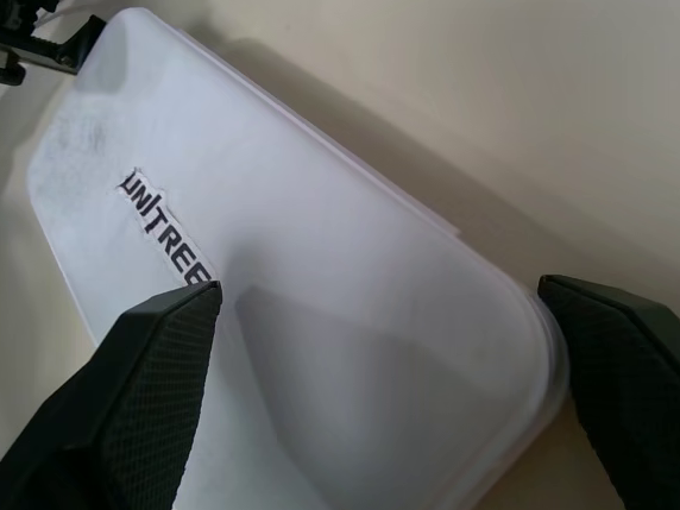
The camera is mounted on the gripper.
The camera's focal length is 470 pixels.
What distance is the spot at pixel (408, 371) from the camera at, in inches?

3.3 in or so.

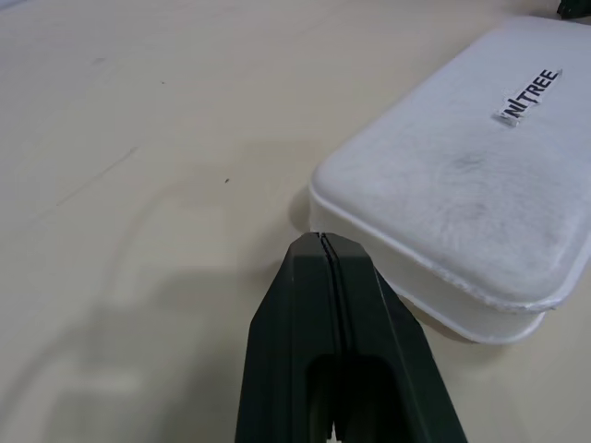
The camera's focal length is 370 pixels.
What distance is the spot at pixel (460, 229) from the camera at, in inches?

4.0 in or so.

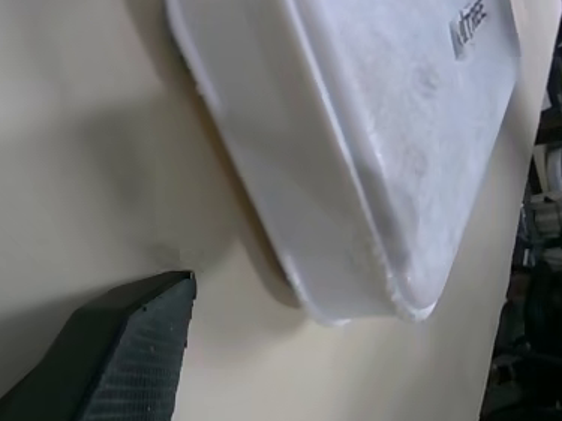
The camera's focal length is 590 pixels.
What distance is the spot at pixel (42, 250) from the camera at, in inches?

3.4 in or so.

